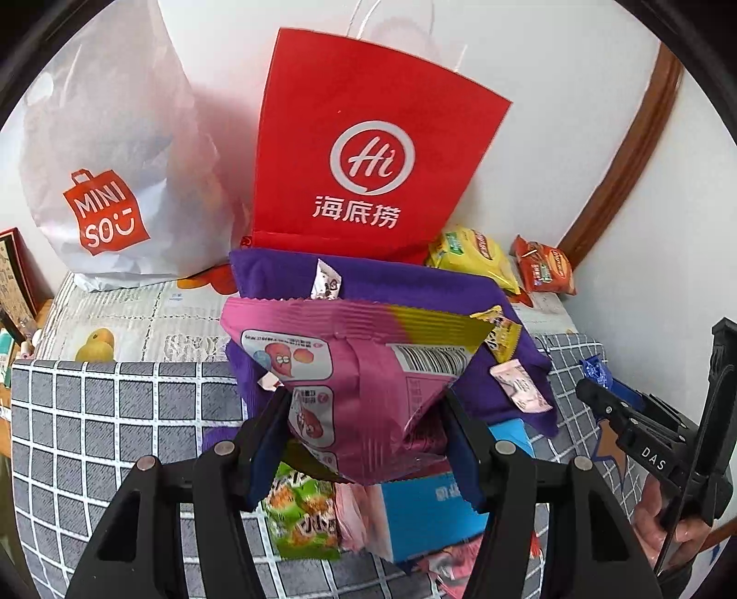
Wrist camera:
Q: depth of the point at (213, 158)
Use inches. A rough figure will do.
A: 9 inches
Q: Looking at this photo, would you say the point at (527, 243) is nearer to the camera than the point at (280, 333)?
A: No
Q: So how much further back is the point at (494, 337) than the point at (402, 149), then (inches)? A rough figure will do.
A: 3 inches
Q: What depth would a depth sensor at the camera report for the point at (148, 180) (inches)? A rough figure will do.
A: 6 inches
Q: Estimate depth: the point at (380, 403). Use inches. A rough figure will do.
A: 3 inches
